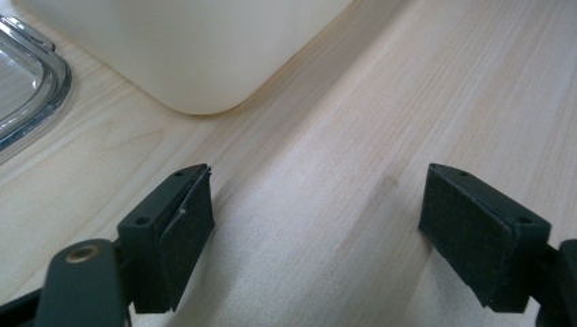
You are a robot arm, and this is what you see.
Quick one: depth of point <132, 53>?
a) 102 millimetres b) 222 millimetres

a)

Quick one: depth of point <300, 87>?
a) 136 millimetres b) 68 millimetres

a)

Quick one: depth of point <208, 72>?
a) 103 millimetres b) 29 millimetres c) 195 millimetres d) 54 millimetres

a)

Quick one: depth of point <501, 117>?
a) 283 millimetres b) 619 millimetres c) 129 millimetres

c)

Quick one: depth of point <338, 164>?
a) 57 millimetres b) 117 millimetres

b)

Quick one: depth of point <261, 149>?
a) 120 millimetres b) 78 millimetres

a)

